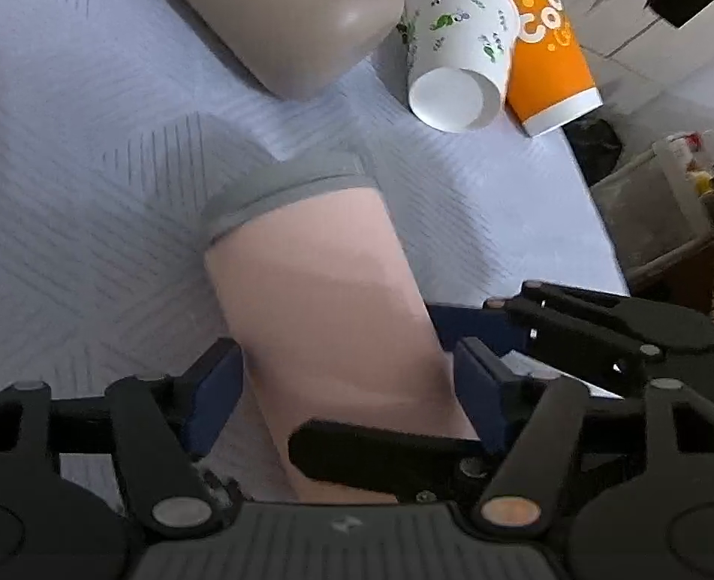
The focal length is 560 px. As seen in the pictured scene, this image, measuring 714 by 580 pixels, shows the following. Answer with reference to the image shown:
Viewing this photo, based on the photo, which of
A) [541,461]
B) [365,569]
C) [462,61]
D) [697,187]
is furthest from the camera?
[697,187]

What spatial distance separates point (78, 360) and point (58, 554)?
122 mm

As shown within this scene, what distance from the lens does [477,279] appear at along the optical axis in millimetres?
287

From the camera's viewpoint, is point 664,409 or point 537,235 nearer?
point 664,409

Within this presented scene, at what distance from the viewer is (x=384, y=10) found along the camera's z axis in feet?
0.685

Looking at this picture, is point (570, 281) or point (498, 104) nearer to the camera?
point (498, 104)

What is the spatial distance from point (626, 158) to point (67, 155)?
1470mm

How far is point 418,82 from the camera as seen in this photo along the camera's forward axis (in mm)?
282

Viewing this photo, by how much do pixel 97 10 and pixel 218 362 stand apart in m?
0.172

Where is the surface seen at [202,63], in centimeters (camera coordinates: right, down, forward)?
(-6.9, -9.9, 22.7)

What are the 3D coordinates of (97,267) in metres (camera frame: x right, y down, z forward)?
(-0.086, -0.006, 0.173)

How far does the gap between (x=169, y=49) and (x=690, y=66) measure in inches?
53.80

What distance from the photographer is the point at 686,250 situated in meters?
0.924

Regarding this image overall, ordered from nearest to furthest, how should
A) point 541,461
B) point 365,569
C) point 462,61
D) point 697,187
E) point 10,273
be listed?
point 365,569 → point 541,461 → point 10,273 → point 462,61 → point 697,187

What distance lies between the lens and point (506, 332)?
0.668ft

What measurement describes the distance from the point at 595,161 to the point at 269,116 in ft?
3.987

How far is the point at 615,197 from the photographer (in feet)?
3.589

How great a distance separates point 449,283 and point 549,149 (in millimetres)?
189

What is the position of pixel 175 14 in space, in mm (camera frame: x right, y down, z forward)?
(-84, -125, 227)

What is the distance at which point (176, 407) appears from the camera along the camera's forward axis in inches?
4.21

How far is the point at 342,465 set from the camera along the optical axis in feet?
0.441

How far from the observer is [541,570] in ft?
0.171

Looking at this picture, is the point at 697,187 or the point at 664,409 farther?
the point at 697,187
